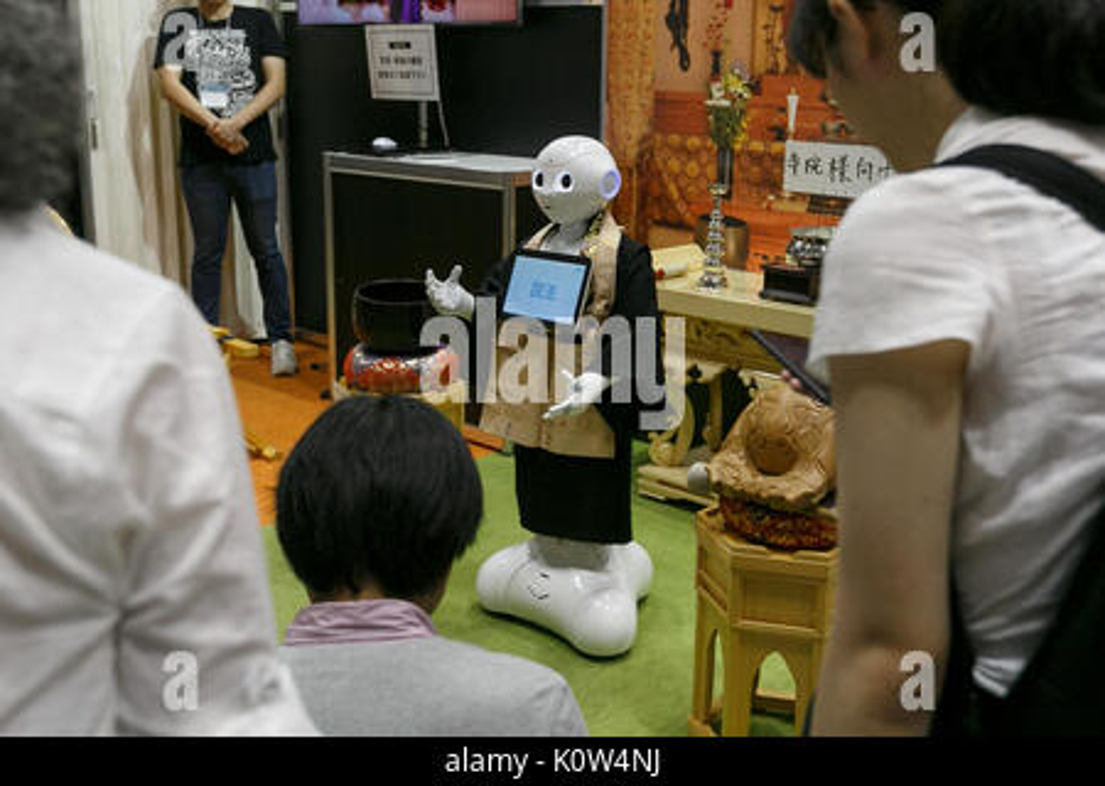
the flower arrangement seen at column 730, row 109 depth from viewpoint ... 16 feet
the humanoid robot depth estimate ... 13 feet
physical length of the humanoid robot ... 4 feet
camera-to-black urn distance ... 15 feet
